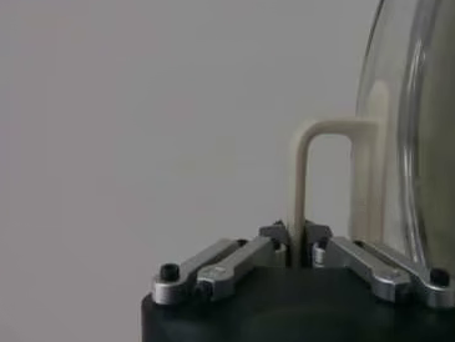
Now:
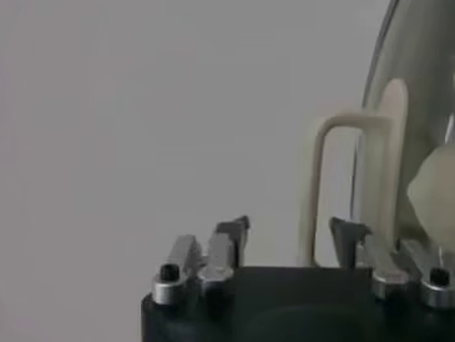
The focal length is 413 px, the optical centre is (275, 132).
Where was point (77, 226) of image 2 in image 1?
[127, 203]
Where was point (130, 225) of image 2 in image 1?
[176, 201]
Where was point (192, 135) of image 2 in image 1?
[233, 112]
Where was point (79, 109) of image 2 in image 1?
[126, 92]
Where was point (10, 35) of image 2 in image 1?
[61, 26]
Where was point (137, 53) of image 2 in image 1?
[179, 37]
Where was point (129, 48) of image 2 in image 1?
[171, 32]
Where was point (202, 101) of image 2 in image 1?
[241, 80]
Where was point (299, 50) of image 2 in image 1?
[332, 28]
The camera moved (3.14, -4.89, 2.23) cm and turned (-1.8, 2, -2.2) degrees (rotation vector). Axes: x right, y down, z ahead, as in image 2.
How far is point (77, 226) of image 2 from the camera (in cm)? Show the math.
In image 1: (127, 203)
Lens distortion: small
With the camera's turn undone = (127, 203) rotated by (1.8, -2, 2.2) degrees = (109, 185)
Disparity in y = 185 - 226 = -41 px
Pixels from centre = 185 - 132 = 53 px
Depth = (focal length * move down - pixels from centre * move ahead) / disparity = (413 * (-4.89) - 53 * 2.23) / (-41) = (-2019.57 - 118.19) / (-41) = -2137.76 / (-41) = 52.1 cm
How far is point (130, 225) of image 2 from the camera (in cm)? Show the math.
In image 1: (176, 201)
Lens distortion: small
With the camera's turn undone = (176, 201) rotated by (1.8, -2, 2.2) degrees = (159, 184)
Disparity in y = 184 - 225 = -41 px
Pixels from centre = 184 - 132 = 52 px
Depth = (focal length * move down - pixels from centre * move ahead) / disparity = (413 * (-4.89) - 52 * 2.23) / (-41) = (-2019.57 - 115.96) / (-41) = -2135.53 / (-41) = 52.1 cm
